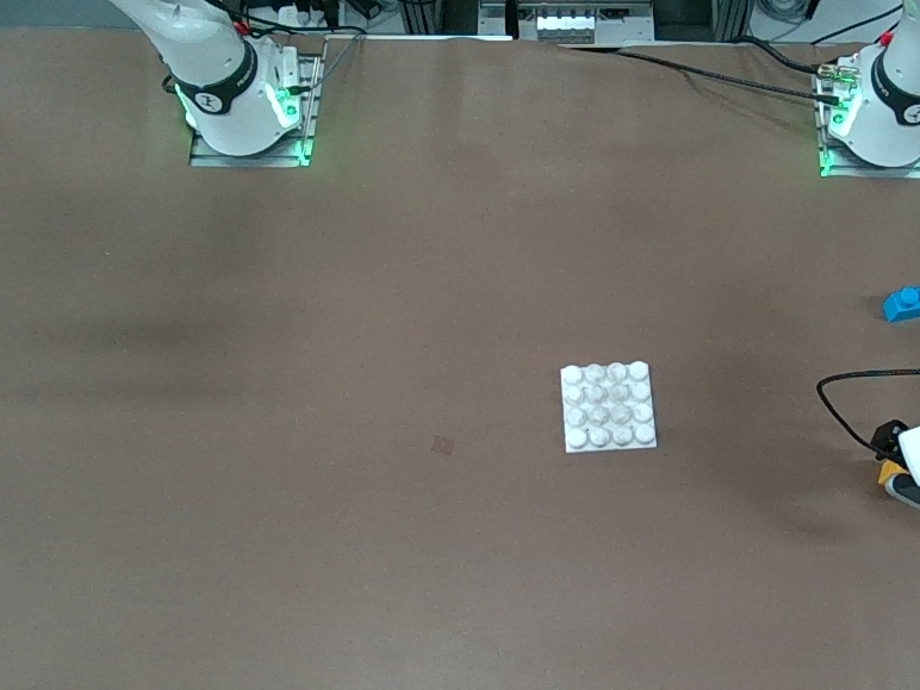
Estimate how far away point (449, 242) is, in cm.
121.8
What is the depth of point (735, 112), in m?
1.292
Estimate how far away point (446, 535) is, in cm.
106.8
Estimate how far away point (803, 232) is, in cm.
122.0
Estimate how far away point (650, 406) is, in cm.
112.0
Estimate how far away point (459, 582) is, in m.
1.047
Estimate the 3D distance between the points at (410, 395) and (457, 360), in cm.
8.5
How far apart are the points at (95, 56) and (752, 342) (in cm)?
120.9
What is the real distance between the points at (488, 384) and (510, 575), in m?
0.281
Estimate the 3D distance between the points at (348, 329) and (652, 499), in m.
0.519
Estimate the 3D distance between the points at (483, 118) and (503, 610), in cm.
79.3
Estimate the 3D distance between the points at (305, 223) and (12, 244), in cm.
45.8
